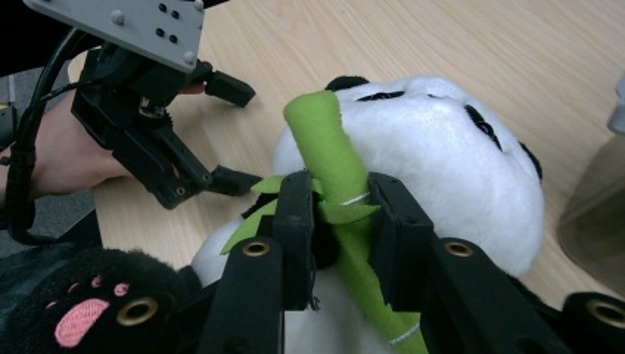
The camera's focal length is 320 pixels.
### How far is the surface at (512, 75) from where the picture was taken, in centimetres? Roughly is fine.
31 centimetres

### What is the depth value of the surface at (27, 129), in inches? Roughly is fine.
7 inches

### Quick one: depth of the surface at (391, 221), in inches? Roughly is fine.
3 inches

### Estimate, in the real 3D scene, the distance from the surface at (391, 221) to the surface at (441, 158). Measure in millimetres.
44 millimetres

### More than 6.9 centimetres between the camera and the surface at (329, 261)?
yes

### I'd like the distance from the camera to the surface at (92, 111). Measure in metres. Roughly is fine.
0.19 metres

